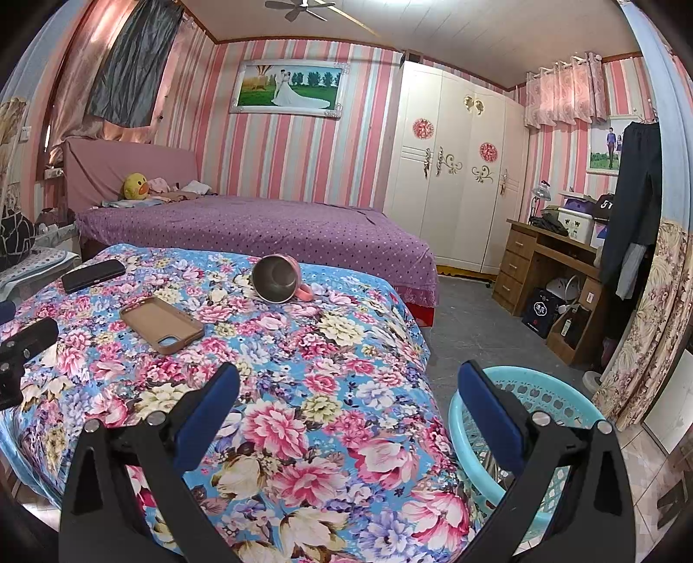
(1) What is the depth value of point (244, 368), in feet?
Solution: ~0.9ft
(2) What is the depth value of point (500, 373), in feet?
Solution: ~1.0ft
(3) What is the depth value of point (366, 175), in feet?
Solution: ~9.4ft
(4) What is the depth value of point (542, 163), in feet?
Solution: ~6.8ft
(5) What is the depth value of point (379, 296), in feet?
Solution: ~1.6ft
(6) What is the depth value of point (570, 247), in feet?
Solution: ~4.5ft
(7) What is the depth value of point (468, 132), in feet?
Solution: ~7.1ft
